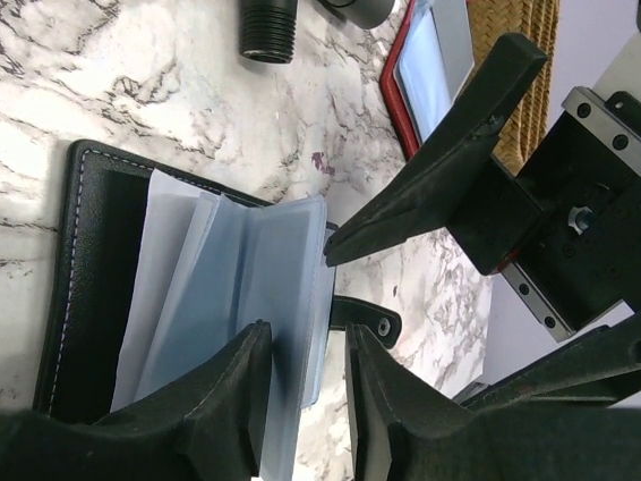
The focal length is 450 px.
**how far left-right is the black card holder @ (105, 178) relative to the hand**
left 5.8 cm

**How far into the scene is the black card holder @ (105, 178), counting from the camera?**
around 12.8 cm

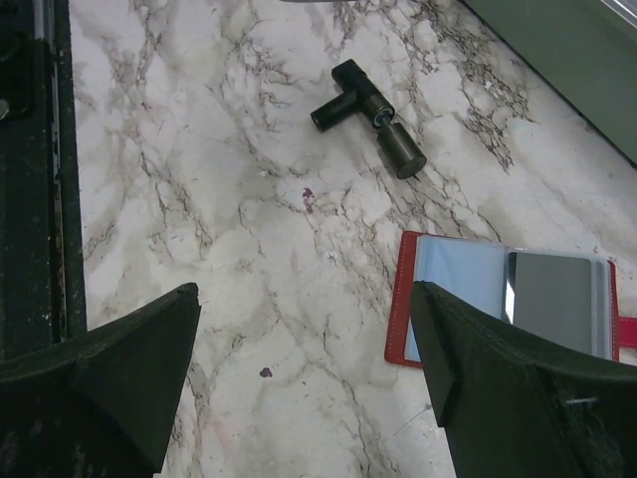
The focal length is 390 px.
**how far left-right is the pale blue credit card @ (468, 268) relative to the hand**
right 11.7 cm

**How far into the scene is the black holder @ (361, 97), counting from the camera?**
around 33.9 cm

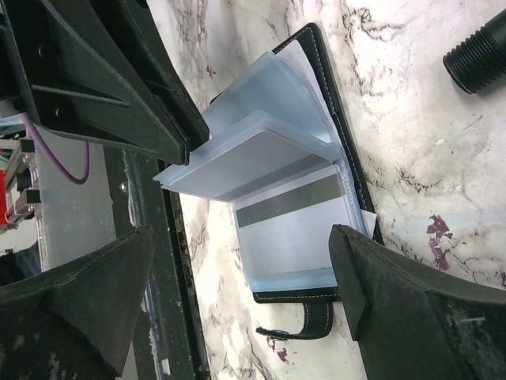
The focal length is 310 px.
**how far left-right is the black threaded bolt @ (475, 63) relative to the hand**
right 8.8 cm

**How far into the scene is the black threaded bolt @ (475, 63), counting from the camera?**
around 11.4 cm

